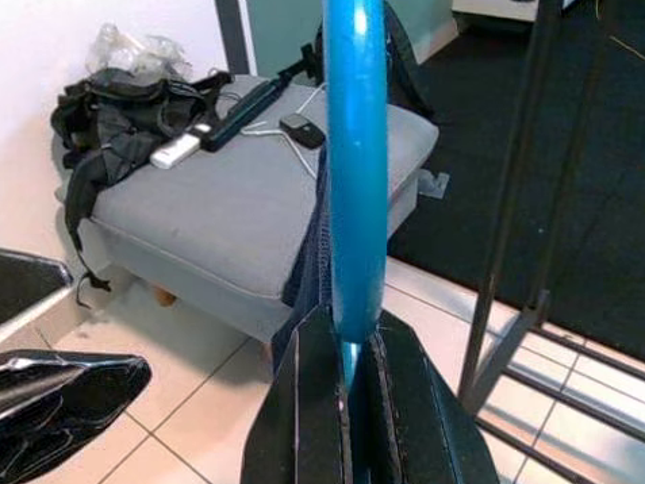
Which sits further from the lens, pixel (84, 70) or pixel (383, 413)?
Answer: pixel (84, 70)
Find the distance between pixel (208, 471) and pixel (84, 70). In centimetres, please.
Answer: 76.1
How far away from the viewer does pixel (208, 471) sit (centimetres)?
Answer: 91.9
